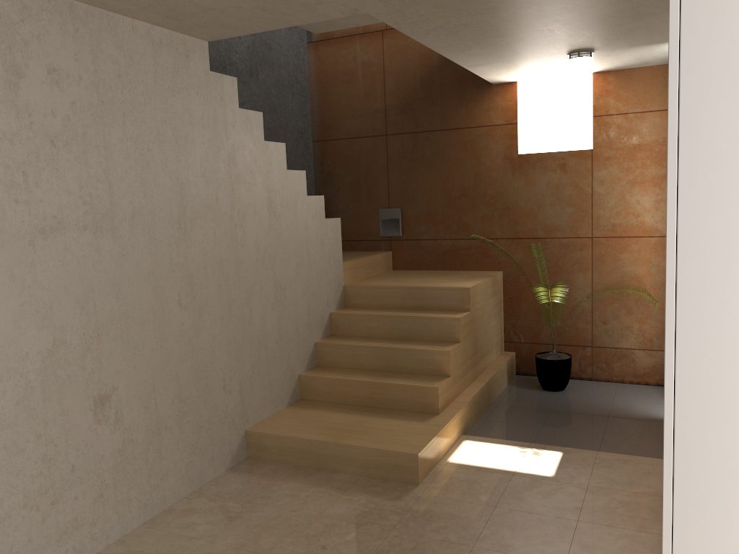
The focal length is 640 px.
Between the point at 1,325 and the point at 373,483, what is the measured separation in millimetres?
2043

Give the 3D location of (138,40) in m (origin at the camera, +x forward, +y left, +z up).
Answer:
(3.16, 1.14, 1.17)

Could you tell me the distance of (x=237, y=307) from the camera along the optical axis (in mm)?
3899

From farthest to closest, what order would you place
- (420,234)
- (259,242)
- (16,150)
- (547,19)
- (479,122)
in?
(420,234) → (479,122) → (259,242) → (547,19) → (16,150)

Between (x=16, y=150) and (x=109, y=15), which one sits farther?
(x=109, y=15)

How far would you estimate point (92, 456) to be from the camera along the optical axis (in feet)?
9.64

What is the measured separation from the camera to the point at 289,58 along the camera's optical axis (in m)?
5.85

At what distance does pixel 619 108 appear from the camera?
5.05m

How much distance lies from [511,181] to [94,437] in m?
3.87

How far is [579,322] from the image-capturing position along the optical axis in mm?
5385

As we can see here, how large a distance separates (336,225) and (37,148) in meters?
2.63

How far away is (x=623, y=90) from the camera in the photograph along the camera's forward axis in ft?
16.5

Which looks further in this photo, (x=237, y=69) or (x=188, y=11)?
(x=237, y=69)

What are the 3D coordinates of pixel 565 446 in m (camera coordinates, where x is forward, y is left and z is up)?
(4.05, -1.24, -1.07)

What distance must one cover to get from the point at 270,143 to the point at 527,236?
2.44 meters

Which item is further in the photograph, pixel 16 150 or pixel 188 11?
pixel 188 11

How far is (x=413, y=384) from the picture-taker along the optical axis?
13.8ft

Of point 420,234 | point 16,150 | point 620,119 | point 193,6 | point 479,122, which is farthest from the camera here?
point 420,234

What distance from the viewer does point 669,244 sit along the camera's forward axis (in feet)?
4.55

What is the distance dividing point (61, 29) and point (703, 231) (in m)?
2.66

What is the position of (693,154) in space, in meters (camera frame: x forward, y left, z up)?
(1.35, -0.68, 0.26)

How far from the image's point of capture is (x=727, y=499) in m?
1.40

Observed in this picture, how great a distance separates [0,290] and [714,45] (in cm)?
253
